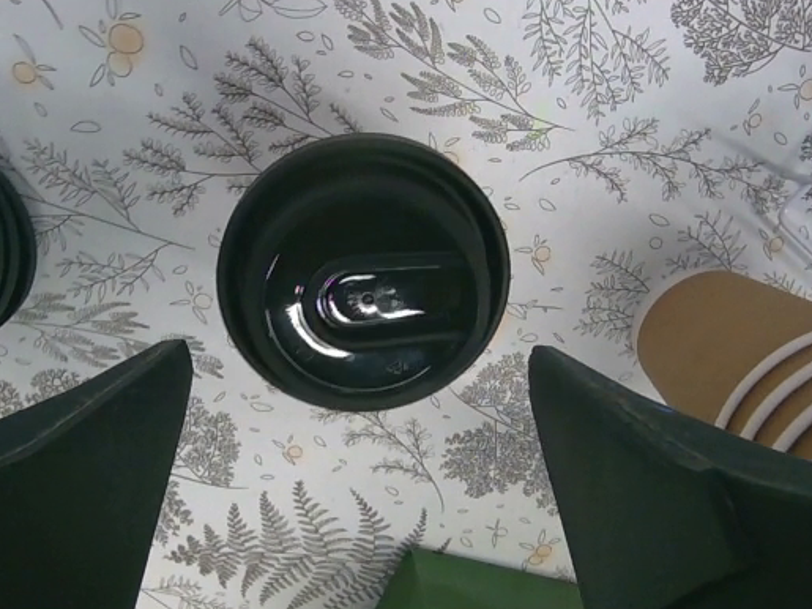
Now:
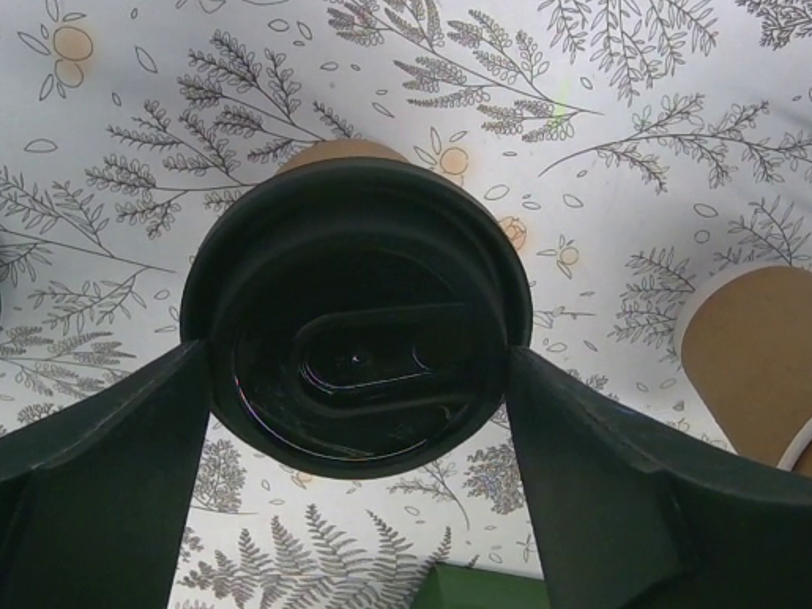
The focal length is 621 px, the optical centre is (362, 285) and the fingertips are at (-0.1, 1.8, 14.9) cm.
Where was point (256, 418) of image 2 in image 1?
[278, 347]
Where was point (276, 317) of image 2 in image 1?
[305, 256]
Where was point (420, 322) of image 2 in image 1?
[421, 270]
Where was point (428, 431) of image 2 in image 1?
[422, 366]
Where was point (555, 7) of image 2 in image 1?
[538, 37]
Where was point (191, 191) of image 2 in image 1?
[216, 176]
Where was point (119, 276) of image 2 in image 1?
[142, 250]
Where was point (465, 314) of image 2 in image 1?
[459, 265]
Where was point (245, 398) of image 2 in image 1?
[270, 326]
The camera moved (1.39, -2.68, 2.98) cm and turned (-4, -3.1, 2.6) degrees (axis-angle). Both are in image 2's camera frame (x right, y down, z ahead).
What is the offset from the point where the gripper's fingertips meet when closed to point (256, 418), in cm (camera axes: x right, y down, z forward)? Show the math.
Same point in image 1: (278, 347)
Lens distortion: small
Without the rotation = (278, 347) rotated by (4, 3.1, -2.6) degrees = (314, 306)
Shift in y = 306 - 418 = -112 px
Pixels from centre = 306 - 285 = 21 px
Depth = (focal length · move down - pixels from centre · move ahead) / shift = (621 · (-2.68) - 21 · 2.98) / (-112) = (-1664.28 - 62.58) / (-112) = -1726.86 / (-112) = 15.4 cm
Right of the camera = (x - centre x) · depth / focal length = (256 - 362) · 15.4 / 621 = -2.6 cm
Down from the camera = (y - centre y) · depth / focal length = (418 - 285) · 15.4 / 621 = 3.3 cm
Offset = (right, down, depth) - fingertips = (-2.6, 3.3, 15.4) - (-0.1, 1.8, 14.9) = (-2.5, 1.5, 0.5) cm
Between the fingers? maybe
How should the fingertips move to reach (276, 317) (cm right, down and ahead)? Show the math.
Same point in image 1: (305, 256)
Lens distortion: small
Without the rotation = (305, 256) rotated by (4, 3.1, -2.6) degrees = (336, 214)
Shift in y = 214 - 317 = -103 px
Pixels from centre = 214 - 285 = -71 px
Depth = (focal length · move down - pixels from centre · move ahead) / shift = (621 · (-2.68) - (-71) · 2.98) / (-103) = (-1664.28 - (-211.58)) / (-103) = -1452.7 / (-103) = 14.1 cm
Right of the camera = (x - centre x) · depth / focal length = (276 - 362) · 14.1 / 621 = -2.0 cm
Down from the camera = (y - centre y) · depth / focal length = (317 - 285) · 14.1 / 621 = 0.7 cm
Offset = (right, down, depth) - fingertips = (-2.0, 0.7, 14.1) - (-0.1, 1.8, 14.9) = (-1.9, -1.1, -0.8) cm
Between the fingers? maybe
